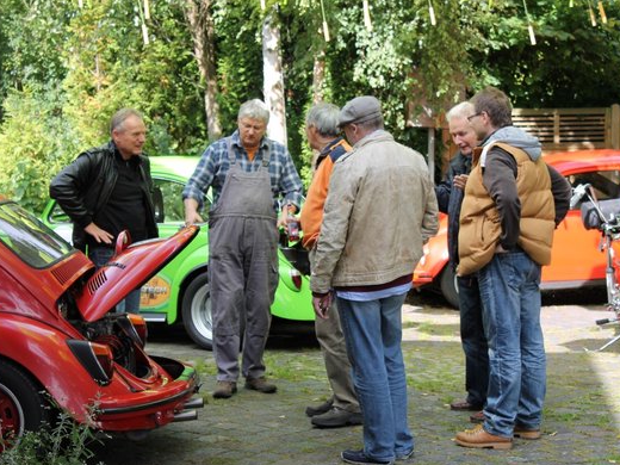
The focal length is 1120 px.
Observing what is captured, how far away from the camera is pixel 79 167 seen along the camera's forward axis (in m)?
7.82

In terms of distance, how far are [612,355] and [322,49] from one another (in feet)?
26.8

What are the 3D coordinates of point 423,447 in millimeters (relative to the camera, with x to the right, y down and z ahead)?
(678, 1281, 6661)

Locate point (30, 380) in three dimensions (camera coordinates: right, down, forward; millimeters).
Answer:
(-1408, 747, 5620)

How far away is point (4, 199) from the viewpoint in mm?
6816

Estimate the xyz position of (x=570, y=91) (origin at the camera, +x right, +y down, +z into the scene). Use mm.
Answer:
(4806, -2607, 20656)

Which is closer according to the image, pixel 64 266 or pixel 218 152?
pixel 64 266

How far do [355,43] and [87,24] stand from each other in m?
6.14

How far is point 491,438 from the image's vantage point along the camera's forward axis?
659 centimetres

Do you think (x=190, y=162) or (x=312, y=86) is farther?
(x=312, y=86)

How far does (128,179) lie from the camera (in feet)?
26.3

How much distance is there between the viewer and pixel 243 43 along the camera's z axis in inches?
833

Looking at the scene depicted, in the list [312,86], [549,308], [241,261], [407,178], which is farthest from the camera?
[312,86]

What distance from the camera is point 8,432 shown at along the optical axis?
18.3 ft

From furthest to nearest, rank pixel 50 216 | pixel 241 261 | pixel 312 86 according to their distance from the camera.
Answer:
1. pixel 312 86
2. pixel 50 216
3. pixel 241 261

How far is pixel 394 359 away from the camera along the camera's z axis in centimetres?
629

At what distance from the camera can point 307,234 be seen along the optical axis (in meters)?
6.80

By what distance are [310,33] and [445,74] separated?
6.84 ft

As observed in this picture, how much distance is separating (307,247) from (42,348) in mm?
1946

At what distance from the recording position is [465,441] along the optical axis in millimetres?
6643

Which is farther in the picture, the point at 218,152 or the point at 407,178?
the point at 218,152

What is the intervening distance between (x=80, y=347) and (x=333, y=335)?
6.61ft

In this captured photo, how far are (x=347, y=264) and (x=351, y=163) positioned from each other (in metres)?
0.55
